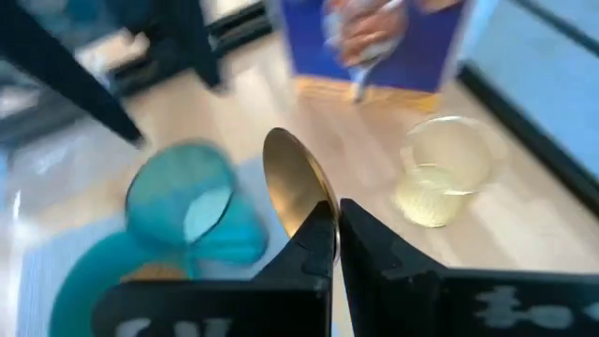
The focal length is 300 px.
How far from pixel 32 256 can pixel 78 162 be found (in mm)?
145

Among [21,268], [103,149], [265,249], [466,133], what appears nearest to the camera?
[466,133]

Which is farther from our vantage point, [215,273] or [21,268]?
[21,268]

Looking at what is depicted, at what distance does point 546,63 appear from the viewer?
1.46 m

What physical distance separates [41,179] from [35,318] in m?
0.21

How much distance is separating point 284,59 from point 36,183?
1.433 feet

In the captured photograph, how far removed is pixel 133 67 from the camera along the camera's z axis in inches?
21.26

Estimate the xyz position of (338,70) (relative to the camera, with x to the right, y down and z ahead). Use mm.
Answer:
(53, -130, 405)

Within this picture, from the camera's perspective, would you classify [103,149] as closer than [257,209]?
No

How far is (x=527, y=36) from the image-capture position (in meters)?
1.55

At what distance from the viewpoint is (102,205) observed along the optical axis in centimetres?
43.1

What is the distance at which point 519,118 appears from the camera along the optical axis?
0.38 m

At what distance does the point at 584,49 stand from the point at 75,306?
2113mm

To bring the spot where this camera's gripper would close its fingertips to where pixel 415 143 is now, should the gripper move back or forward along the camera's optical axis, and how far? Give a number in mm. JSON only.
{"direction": "forward", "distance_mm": 199}

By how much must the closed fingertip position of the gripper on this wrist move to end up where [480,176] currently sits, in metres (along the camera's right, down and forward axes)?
(0.166, -0.010, 0.183)

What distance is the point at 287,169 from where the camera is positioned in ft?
0.40

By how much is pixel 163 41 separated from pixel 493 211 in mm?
533

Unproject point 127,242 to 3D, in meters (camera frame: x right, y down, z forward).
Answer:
(-0.197, 0.087, 0.348)

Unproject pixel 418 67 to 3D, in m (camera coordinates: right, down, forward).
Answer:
(0.144, -0.119, 0.361)

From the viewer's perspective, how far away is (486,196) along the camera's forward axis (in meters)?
0.35

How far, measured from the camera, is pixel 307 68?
42.1 centimetres

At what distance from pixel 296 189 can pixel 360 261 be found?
0.175 ft

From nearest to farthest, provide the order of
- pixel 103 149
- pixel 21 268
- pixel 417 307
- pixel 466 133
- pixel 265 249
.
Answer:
1. pixel 417 307
2. pixel 466 133
3. pixel 265 249
4. pixel 21 268
5. pixel 103 149

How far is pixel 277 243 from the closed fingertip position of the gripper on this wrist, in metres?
0.27

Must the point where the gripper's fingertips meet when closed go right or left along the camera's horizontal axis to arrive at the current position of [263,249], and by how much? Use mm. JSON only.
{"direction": "left", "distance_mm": 50}

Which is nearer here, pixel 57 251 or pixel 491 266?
pixel 491 266

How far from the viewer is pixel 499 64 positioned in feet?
4.91
